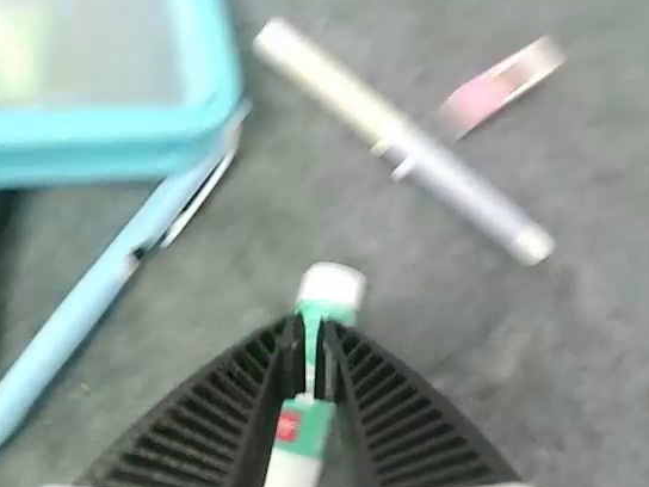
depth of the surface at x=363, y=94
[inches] Approximately 8.4 inches
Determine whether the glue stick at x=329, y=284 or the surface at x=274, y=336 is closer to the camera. The surface at x=274, y=336
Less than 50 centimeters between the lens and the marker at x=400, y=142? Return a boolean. True
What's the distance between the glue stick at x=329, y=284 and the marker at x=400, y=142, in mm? Approximately 69 millimeters
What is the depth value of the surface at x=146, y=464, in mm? Approximately 84 millimeters
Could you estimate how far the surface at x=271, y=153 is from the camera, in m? Approximately 0.203 meters
